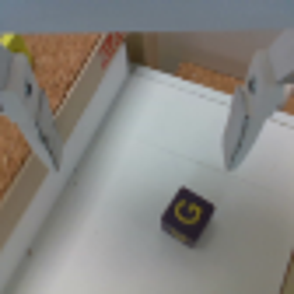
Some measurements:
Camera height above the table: 33.6 cm.
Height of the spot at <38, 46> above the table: 11.1 cm.
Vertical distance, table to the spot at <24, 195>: 8.7 cm.
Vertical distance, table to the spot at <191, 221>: 3.6 cm.
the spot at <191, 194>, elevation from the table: 3.8 cm.
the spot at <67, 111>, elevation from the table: 9.6 cm.
